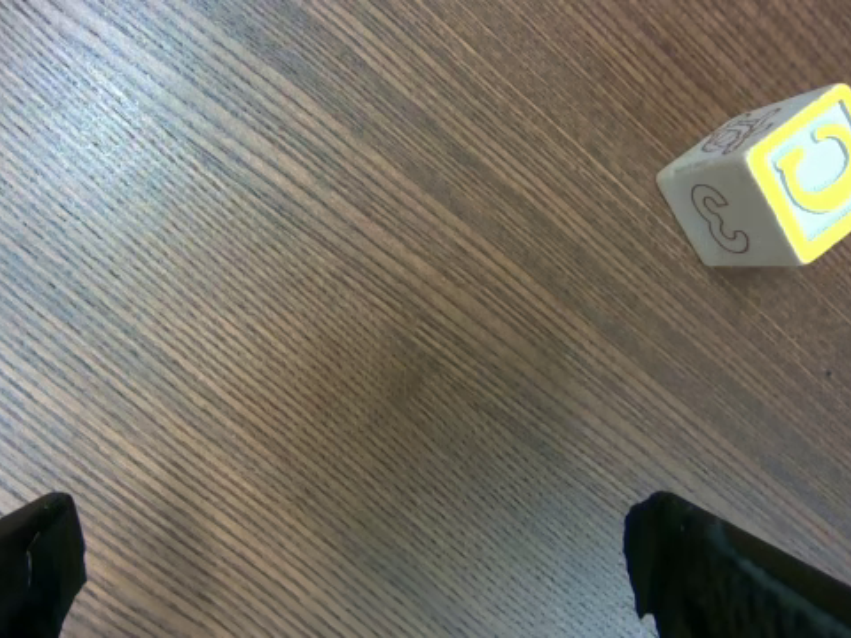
fingertip approach distance the numbered cube at <782, 179> = 2 inches
the numbered cube at <782, 179> side relative to gripper (left/right) = right
the numbered cube at <782, 179> vertical offset from gripper line, gripper frame = 2 inches up
